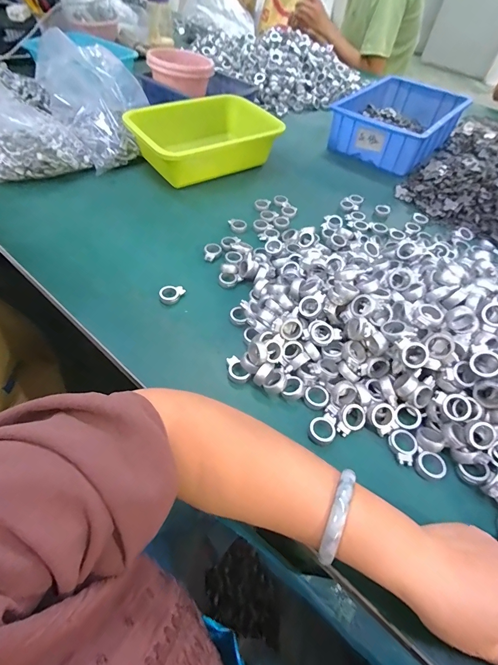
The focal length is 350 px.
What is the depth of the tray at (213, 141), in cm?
67.5
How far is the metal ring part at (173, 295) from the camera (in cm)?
45.8
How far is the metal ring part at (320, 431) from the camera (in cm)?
34.9
